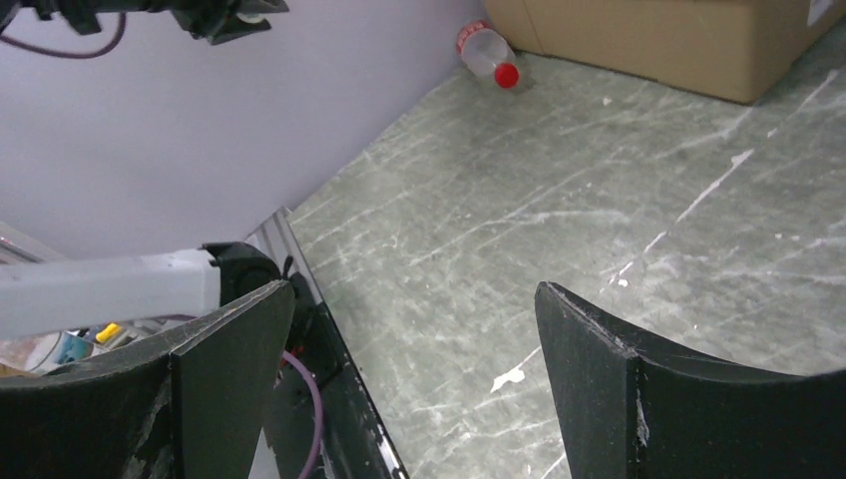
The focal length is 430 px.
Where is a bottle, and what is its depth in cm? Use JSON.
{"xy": [483, 47], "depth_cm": 68.8}
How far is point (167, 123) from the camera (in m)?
0.637
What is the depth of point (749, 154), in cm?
39.7
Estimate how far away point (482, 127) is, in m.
0.629
